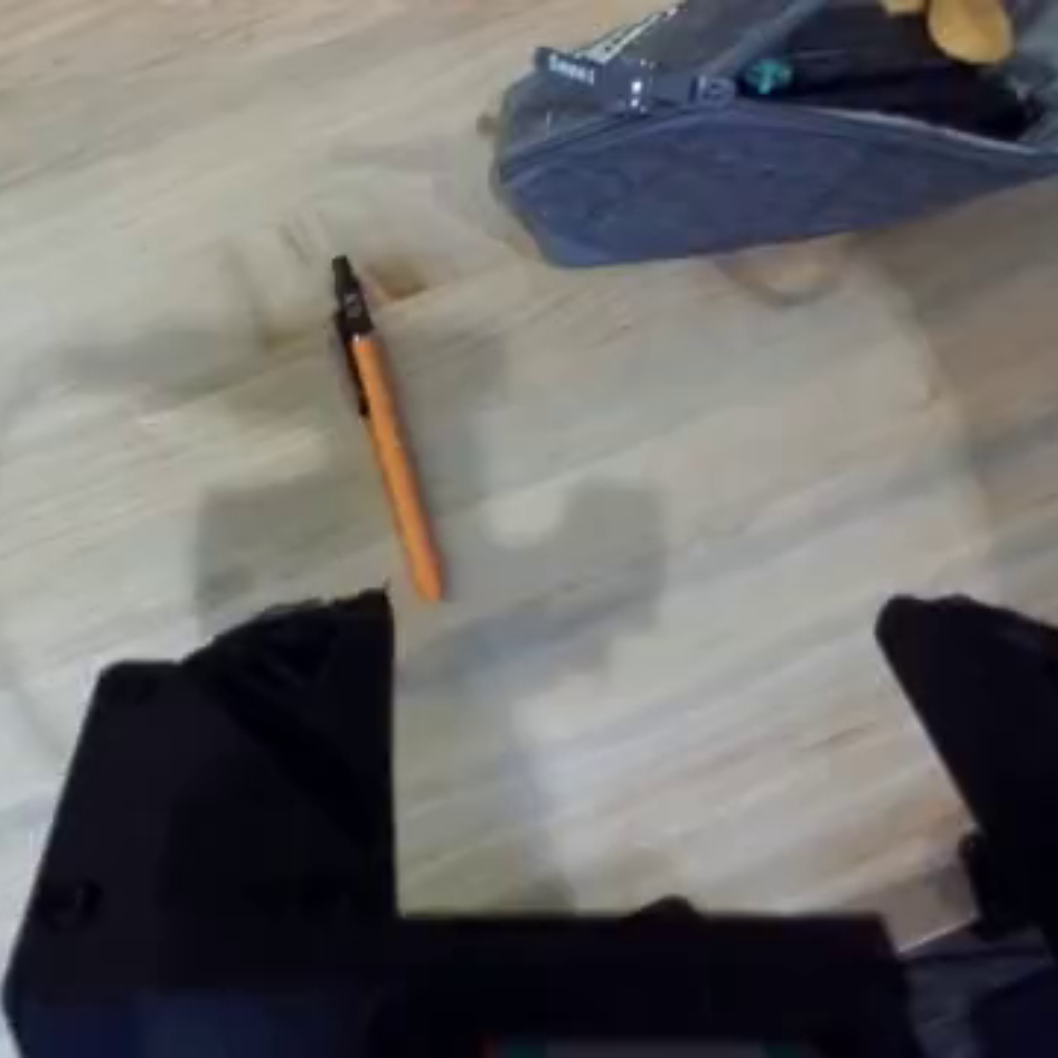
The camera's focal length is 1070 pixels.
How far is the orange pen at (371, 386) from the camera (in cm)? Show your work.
Physical size ~ 14.2 cm
Edge pixels: (337, 261), (430, 598)
Size in the image = sqrt((430 - 337)**2 + (598 - 261)**2) = 350 px
Distance from the camera = focal length * physical size / size in the image = 1070 * 14.2 / 350 = 43.4 cm
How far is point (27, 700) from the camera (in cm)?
43.8
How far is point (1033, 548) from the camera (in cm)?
48.6
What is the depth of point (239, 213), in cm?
43.0
